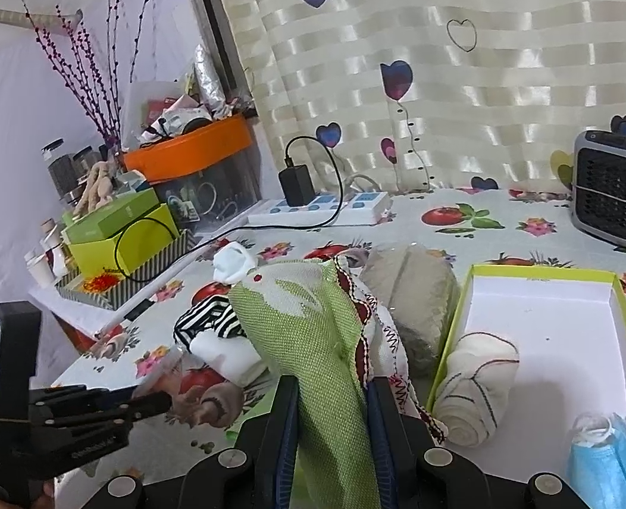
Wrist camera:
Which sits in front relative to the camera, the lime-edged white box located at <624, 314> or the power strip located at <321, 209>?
The lime-edged white box is closer.
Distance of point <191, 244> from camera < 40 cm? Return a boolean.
False
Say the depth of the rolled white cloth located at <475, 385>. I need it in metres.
Estimated at 0.189 m.
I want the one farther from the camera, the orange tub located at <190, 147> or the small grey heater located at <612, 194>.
It's the orange tub.
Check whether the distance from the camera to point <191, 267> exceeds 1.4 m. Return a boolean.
False
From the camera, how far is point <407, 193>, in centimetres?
It's roughly 62.8 cm from the lens.
